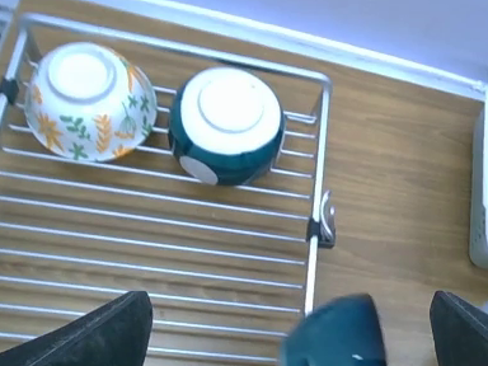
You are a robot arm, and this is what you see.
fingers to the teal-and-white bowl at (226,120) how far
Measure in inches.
13.0 inches
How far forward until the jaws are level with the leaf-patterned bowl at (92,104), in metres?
0.290 metres
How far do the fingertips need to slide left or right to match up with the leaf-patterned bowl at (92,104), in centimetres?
18.6 centimetres left
